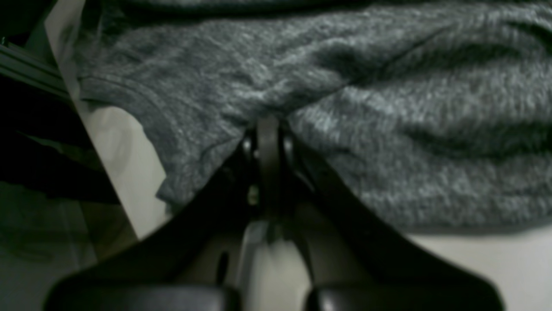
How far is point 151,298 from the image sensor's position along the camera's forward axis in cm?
3.6

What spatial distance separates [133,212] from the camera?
0.653 feet

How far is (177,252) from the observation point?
51 mm

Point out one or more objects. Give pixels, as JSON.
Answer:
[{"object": "t-shirt", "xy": [388, 129]}]

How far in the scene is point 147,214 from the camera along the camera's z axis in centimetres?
19.3
